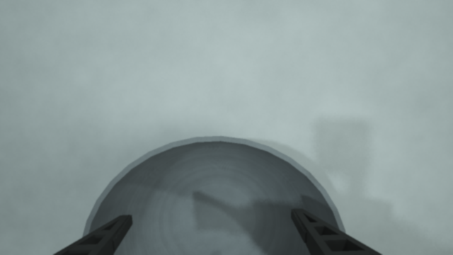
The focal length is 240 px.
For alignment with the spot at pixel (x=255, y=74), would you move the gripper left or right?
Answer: Looks like right.
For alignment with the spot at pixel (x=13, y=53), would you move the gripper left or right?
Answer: Looks like left.
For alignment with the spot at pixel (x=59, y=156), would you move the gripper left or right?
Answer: Looks like left.
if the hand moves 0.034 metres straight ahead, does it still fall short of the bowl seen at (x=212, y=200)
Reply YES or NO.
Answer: YES
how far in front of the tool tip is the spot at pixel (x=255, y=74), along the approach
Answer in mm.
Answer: I'd say 79 millimetres.
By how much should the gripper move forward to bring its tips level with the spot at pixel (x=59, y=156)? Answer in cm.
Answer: Looks like 7.6 centimetres.
